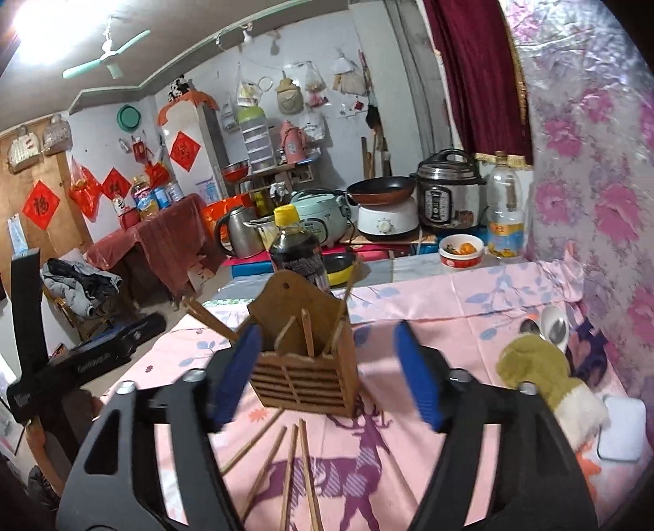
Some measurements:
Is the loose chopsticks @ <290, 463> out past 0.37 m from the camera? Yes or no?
No.

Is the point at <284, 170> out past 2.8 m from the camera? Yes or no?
No.

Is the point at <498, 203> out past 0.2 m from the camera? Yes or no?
Yes.

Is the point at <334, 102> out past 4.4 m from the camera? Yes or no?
No.

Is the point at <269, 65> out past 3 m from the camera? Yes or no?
No.

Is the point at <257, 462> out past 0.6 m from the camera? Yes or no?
No.

